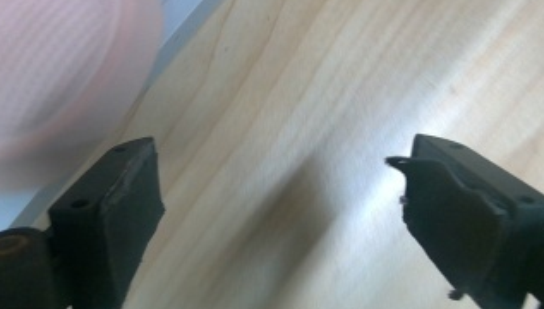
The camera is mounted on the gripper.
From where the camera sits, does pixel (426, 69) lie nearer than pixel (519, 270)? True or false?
false
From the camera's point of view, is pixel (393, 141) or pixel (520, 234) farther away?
pixel (393, 141)
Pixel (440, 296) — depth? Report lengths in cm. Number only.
13.9
